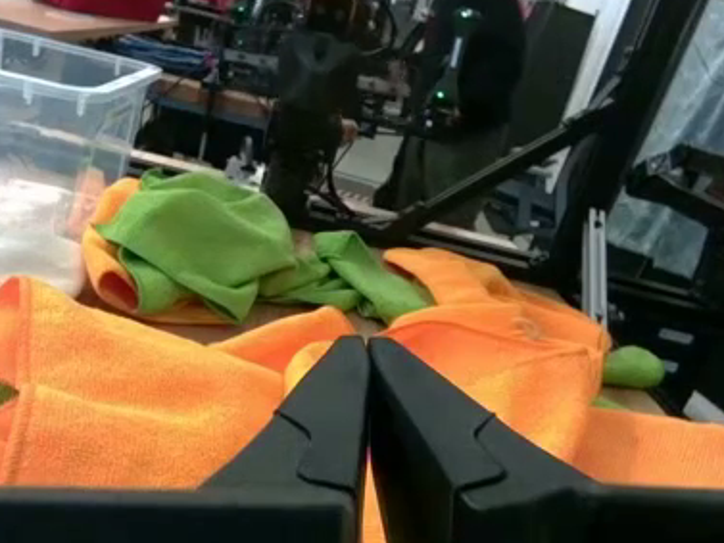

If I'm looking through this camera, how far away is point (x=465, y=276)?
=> 594 mm.
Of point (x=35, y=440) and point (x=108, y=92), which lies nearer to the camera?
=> Looks like point (x=35, y=440).
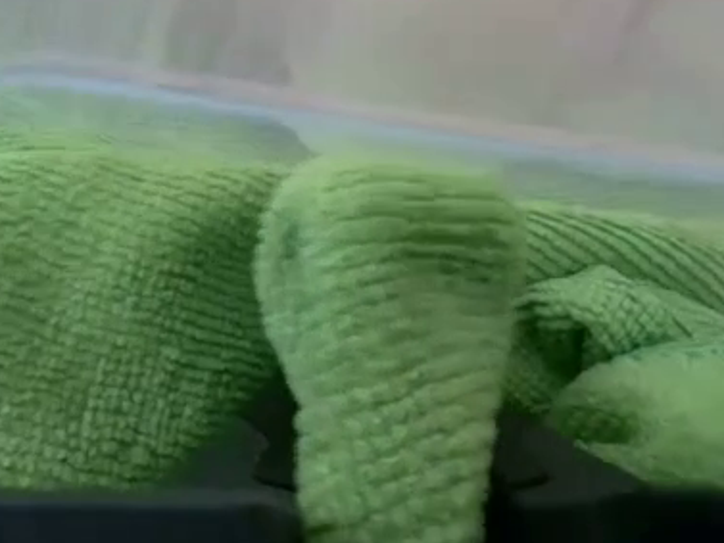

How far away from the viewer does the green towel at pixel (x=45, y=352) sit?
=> I'd estimate 84 mm.
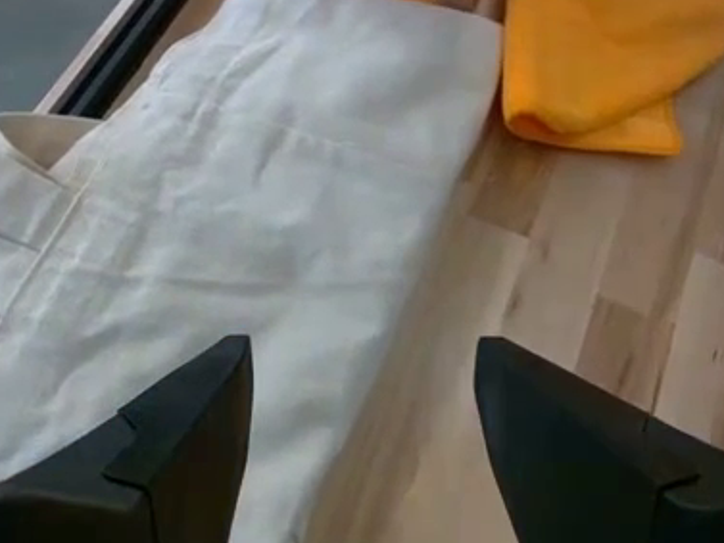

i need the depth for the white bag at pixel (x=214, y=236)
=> It's about 309 mm away.
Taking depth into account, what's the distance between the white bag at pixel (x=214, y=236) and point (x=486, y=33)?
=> 218 mm or so.
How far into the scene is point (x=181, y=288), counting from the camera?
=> 296 mm or so.
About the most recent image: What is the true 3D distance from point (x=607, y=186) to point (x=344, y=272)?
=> Estimated: 181 mm.
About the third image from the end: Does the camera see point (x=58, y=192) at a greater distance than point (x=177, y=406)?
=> Yes.
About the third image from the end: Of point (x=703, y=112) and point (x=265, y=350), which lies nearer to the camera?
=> Point (x=265, y=350) is closest.
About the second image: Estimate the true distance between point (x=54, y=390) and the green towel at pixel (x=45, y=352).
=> Just about 6 mm.
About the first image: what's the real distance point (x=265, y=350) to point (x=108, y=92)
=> About 235 mm, straight-line.
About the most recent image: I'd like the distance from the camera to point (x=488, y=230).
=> Depth: 371 mm.
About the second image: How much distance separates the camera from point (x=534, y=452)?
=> Around 67 mm.
